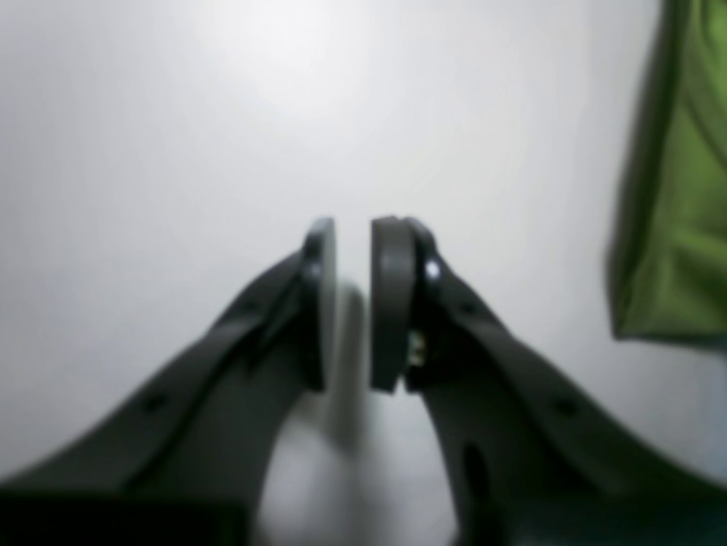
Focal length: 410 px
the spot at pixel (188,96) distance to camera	13 centimetres
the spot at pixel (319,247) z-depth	10 centimetres
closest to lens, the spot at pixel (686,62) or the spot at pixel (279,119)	the spot at pixel (279,119)
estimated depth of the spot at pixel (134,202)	13 centimetres
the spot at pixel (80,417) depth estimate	13 centimetres
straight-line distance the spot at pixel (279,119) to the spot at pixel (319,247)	6 centimetres
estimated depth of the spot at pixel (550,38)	15 centimetres
